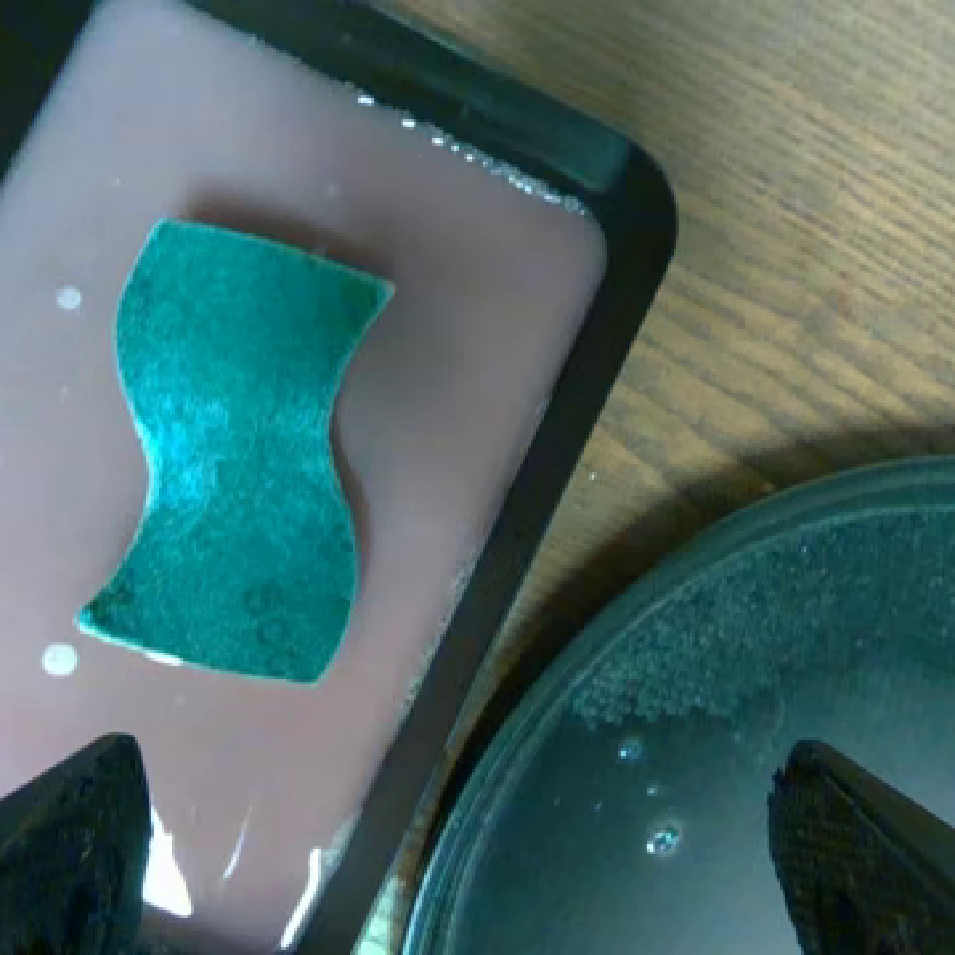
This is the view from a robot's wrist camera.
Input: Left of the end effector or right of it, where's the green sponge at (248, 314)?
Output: left
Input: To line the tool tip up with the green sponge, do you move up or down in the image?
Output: up
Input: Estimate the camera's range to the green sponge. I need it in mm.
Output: 225
